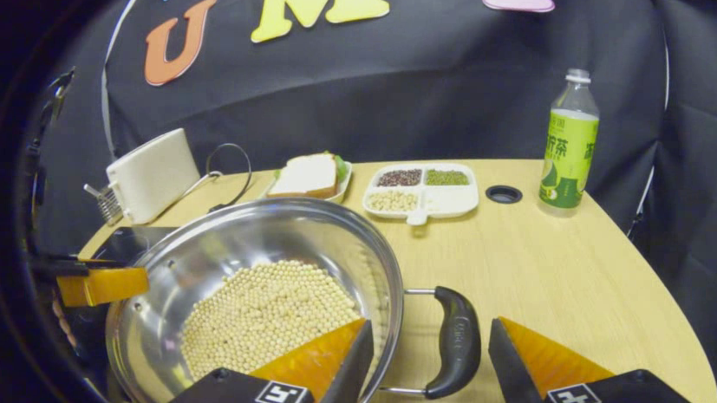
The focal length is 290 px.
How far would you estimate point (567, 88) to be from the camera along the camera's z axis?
0.242 metres

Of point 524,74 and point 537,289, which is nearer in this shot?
point 537,289

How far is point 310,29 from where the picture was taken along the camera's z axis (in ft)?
1.891

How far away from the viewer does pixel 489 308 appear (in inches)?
8.14

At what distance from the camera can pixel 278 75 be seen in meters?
0.641

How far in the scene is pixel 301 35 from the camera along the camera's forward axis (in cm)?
58.7

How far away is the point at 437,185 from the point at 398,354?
11.49 inches

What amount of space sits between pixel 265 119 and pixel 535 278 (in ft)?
2.386

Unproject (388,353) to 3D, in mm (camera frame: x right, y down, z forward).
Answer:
(11, 85, 119)

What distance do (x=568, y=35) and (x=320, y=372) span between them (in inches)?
31.30

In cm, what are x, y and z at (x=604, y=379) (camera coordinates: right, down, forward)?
(7.6, 6.8, 4.5)

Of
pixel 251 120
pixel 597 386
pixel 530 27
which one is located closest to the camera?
pixel 597 386

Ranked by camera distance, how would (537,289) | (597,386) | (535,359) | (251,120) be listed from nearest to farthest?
1. (597,386)
2. (535,359)
3. (537,289)
4. (251,120)

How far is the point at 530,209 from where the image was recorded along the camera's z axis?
1.091 feet

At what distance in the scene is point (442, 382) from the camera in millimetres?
97

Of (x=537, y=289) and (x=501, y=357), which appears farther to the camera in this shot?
(x=537, y=289)

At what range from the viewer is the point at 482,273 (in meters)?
0.248

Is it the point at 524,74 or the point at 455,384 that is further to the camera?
the point at 524,74

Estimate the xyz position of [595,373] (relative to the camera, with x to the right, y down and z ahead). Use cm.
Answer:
(8.1, 7.3, 5.4)

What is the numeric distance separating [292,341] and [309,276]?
0.265 feet

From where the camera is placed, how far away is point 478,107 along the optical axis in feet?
1.899

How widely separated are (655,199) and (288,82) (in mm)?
1092

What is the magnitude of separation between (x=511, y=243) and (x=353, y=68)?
559 mm
